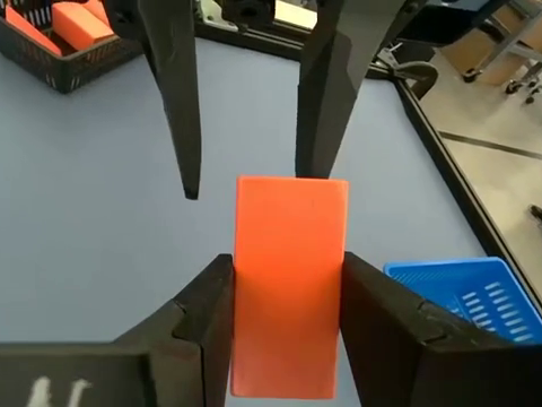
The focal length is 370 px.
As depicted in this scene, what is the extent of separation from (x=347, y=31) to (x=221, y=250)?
0.22 m

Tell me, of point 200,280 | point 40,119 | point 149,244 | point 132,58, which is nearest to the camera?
point 200,280

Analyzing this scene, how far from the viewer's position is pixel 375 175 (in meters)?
0.45

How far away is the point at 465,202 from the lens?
1.553ft

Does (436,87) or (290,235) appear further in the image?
(436,87)

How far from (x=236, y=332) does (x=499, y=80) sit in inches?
158.22

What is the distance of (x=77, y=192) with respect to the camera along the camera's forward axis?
275 mm

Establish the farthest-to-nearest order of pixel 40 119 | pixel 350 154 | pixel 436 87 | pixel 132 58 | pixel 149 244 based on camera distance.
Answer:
1. pixel 436 87
2. pixel 350 154
3. pixel 132 58
4. pixel 40 119
5. pixel 149 244

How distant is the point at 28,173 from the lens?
0.27m

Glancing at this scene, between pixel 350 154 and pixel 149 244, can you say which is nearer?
pixel 149 244

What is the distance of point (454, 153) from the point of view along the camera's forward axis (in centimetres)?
240.4

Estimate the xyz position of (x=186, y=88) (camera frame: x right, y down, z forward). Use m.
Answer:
(-0.023, -0.032, 0.099)

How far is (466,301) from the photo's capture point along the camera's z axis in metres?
0.37

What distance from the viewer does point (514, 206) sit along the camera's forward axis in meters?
2.32

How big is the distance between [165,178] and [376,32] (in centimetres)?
24.5

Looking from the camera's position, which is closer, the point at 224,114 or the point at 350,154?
the point at 224,114

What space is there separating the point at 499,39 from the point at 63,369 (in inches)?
147.58

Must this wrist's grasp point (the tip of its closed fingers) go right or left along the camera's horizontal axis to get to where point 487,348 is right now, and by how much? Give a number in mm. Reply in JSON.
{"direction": "right", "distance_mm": 24}

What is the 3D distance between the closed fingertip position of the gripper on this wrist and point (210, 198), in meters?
0.23

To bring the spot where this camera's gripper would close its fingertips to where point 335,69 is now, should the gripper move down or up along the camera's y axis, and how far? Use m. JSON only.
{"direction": "up", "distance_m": 0.057}

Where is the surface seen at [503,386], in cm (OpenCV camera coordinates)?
(2.7, 2.1, 4.4)

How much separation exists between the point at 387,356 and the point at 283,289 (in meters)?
0.03

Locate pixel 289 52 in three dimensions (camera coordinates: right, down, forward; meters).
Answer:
(0.025, -0.215, 0.522)

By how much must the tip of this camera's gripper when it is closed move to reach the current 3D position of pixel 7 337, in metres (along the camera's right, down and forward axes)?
(-0.159, 0.060, 0.094)

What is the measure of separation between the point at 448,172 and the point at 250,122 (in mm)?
279

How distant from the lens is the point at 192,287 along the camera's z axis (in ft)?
0.26

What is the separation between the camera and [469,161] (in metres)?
2.42
